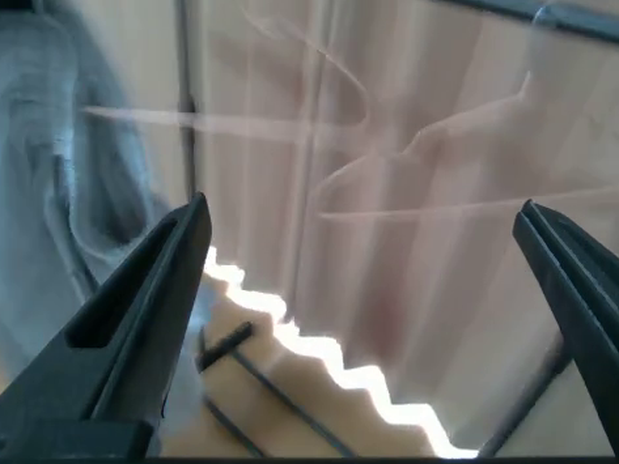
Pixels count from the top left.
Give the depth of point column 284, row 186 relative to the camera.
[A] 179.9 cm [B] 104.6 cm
B
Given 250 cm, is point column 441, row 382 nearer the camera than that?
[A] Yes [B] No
A
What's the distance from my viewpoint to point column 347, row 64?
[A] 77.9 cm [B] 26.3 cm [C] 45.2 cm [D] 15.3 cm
A
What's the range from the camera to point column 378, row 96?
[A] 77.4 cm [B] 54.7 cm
A
